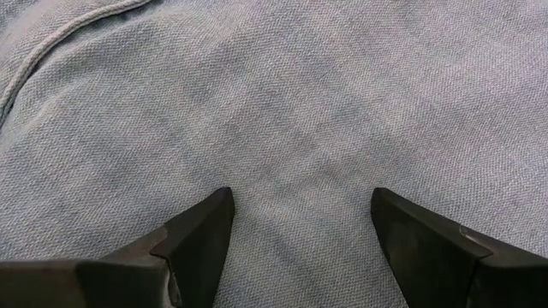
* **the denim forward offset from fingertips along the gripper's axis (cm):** 2.3
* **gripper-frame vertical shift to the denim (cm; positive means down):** -3.7
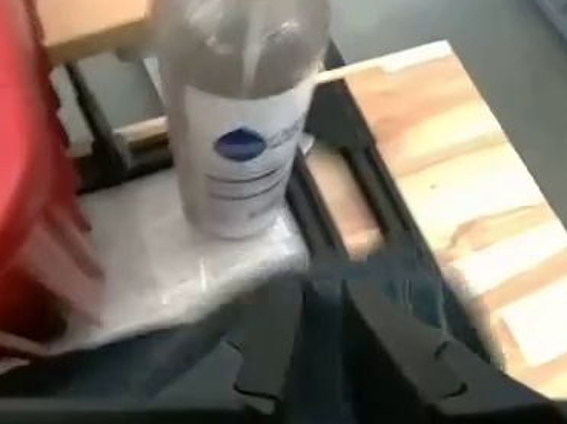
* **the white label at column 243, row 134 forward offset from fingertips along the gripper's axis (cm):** 12.3
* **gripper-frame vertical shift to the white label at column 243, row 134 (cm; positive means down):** -1.1
